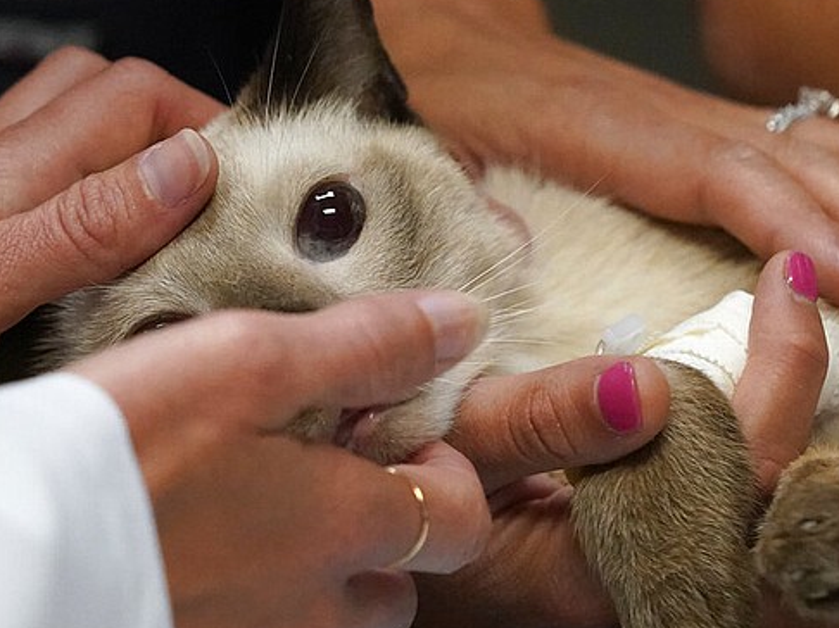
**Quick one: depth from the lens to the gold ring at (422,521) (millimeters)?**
401

